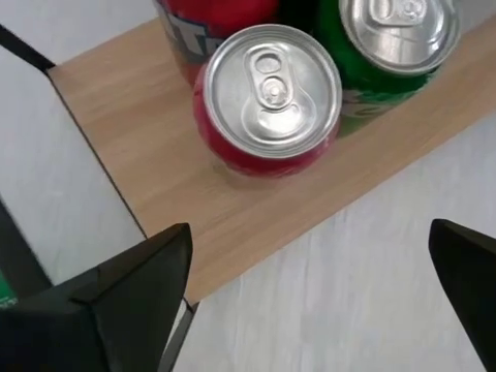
[request] Sideways move to line up with the red can @ (x=271, y=93), please. I need it in mm.
[reply] left by 14 millimetres
[request] tcp to the red can @ (x=271, y=93) along the approach axis, how far
I need it in mm.
[reply] 43 millimetres
[request] Determine the vertical component, in the gripper camera image, of the red can @ (x=271, y=93)'s offset from the gripper's pointing line. I need it in mm.
[reply] up by 43 millimetres
[request] what's the forward distance to the bare board @ (x=289, y=222) from the fingertips along the tool axis
I need it in mm.
[reply] 134 millimetres
